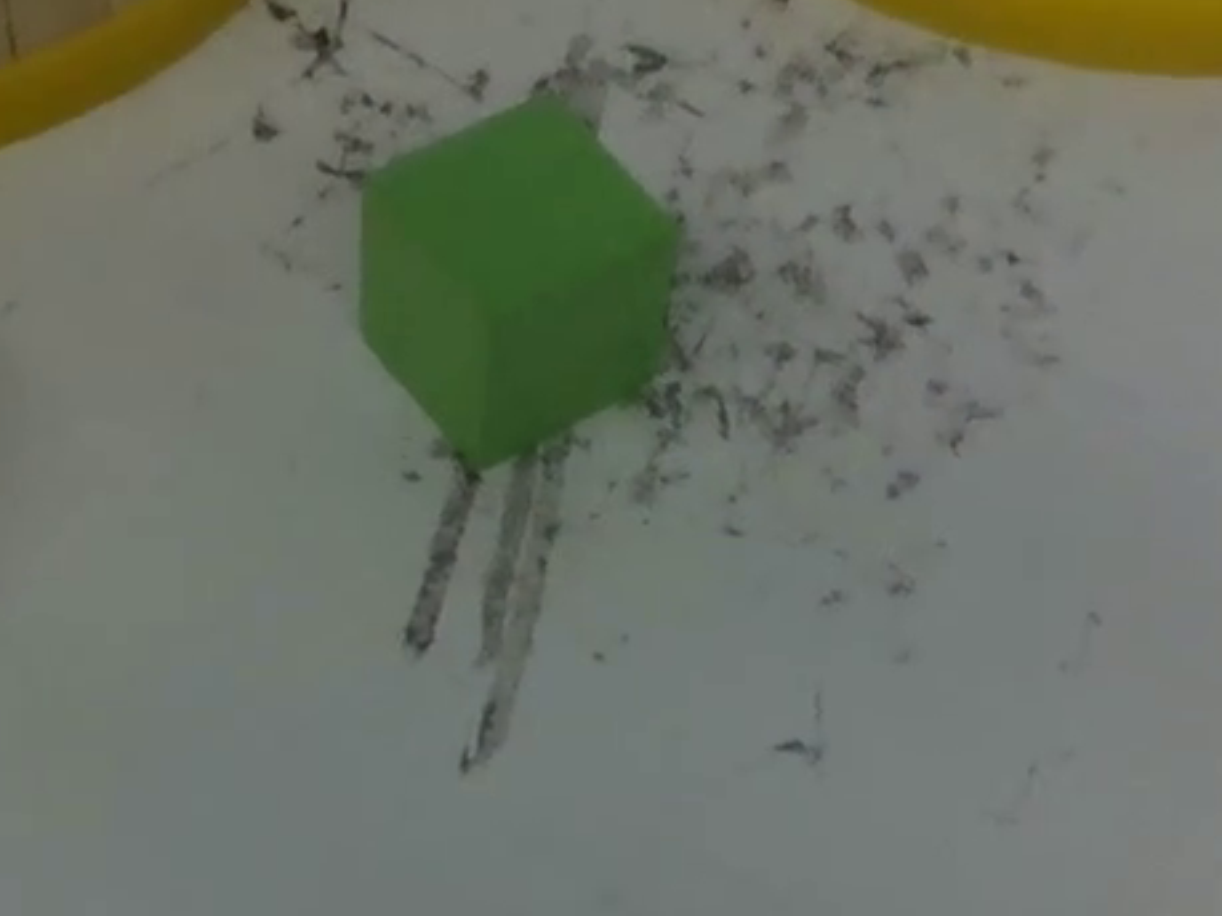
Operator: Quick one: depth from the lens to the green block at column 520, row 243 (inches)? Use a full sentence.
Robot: Relative to the camera, the green block at column 520, row 243 sits at a depth of 13.6 inches.
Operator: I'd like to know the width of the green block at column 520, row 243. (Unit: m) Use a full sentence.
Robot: The green block at column 520, row 243 is roughly 0.049 meters across.
